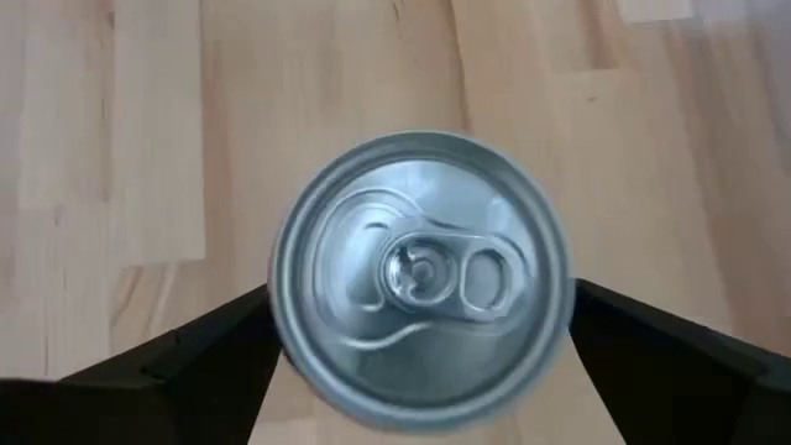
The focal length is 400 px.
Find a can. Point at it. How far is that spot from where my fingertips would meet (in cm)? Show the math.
Where the fingertips would meet: at (432, 293), depth ≈ 10.9 cm
Can: at (422, 288), depth ≈ 9.1 cm
Forward = object depth - fingertip depth = 9.1 - 10.9 = -1.8 cm
Right of the fingertips ≈ -0.4 cm
Down from the fingertips ≈ -0.4 cm
Total distance = √(forward² + right² + down²) = √((-1.8)² + (-0.4)² + (-0.4)²) = 1.9 cm
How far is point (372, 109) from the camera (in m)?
0.209
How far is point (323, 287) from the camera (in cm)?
9.1
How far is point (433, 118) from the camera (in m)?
0.209
